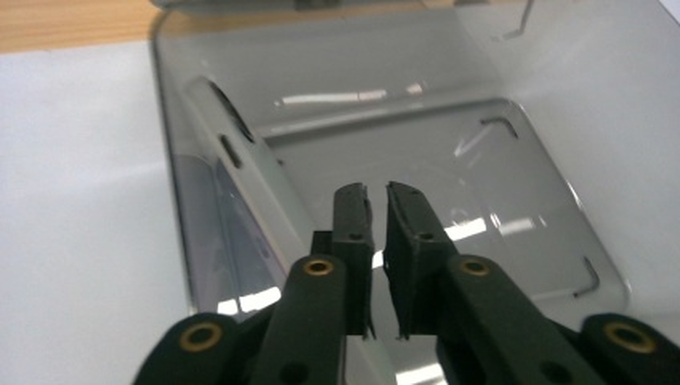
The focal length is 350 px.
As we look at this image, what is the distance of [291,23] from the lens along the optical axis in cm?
25.0

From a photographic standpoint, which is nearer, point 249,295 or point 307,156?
point 249,295

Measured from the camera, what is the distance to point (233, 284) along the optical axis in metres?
0.178

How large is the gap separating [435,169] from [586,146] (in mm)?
95

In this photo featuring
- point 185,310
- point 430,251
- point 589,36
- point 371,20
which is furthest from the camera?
point 371,20

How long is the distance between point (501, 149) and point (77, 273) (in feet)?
0.854

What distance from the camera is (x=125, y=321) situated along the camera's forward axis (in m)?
0.165

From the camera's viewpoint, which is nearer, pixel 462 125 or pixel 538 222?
pixel 538 222

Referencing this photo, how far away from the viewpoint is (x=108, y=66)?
0.220m

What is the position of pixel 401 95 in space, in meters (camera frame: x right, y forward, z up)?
(0.043, 0.246, 0.069)

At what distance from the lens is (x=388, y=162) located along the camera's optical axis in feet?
0.730

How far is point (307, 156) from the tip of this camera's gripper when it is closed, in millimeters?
110

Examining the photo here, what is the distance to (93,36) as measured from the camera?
9.53 inches

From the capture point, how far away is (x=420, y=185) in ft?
0.720

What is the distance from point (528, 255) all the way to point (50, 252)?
26.2 cm

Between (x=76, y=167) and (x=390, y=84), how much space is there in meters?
0.201

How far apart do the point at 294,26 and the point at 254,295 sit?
19.0 centimetres

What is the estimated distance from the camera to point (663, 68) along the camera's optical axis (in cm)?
17.1

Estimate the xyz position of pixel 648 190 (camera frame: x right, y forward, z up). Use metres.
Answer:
(0.169, 0.189, 0.001)

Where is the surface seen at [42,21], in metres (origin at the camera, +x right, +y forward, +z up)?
(-0.212, 0.246, 0.122)

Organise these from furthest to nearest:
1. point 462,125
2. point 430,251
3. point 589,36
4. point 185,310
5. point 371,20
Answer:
point 371,20, point 462,125, point 589,36, point 185,310, point 430,251

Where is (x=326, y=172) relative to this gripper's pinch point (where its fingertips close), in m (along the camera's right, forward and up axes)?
(-0.018, 0.099, 0.020)

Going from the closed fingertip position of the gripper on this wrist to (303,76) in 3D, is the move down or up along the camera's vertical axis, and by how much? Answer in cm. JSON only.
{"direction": "up", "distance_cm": 8.8}

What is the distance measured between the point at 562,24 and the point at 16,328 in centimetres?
33.1

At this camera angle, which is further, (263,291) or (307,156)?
(307,156)

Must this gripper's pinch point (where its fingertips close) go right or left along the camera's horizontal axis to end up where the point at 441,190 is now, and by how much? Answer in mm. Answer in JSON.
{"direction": "right", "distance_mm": 55}

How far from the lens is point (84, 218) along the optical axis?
181 millimetres
